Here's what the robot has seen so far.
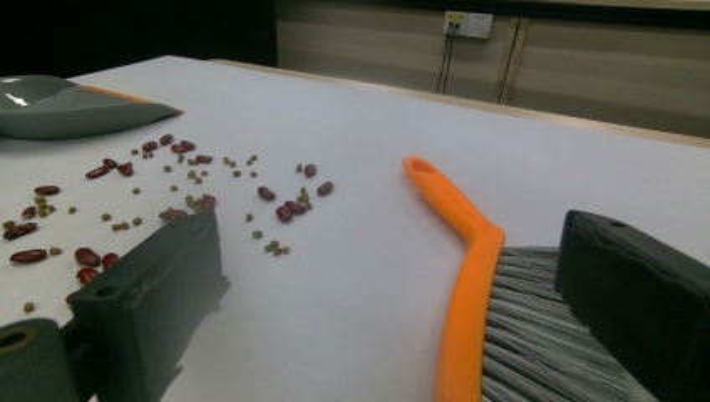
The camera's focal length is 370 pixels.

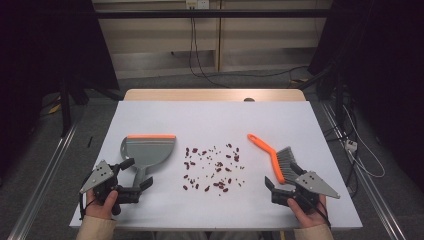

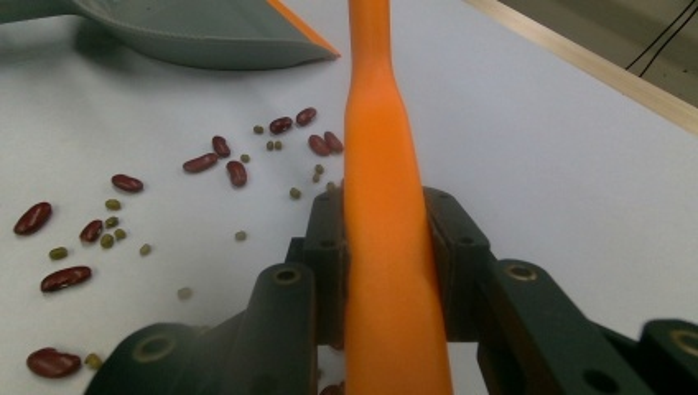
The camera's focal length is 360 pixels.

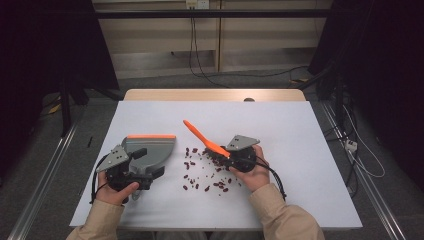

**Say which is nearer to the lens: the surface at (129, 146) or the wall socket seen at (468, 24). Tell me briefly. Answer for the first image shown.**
Should be the surface at (129, 146).

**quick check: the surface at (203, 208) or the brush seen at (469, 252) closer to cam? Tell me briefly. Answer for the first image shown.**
Should be the brush seen at (469, 252).

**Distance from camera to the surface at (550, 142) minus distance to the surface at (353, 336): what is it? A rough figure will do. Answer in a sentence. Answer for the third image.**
That's about 16cm.

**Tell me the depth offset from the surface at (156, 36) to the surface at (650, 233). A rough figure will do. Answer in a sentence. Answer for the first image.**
Depth difference is -80cm.

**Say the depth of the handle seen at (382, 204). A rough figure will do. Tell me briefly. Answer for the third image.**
About 9cm from the camera.

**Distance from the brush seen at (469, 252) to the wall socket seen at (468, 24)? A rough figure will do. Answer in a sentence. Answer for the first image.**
It comes to 135cm.

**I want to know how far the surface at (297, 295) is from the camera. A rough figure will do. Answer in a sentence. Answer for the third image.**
The surface at (297, 295) sits about 6cm away.

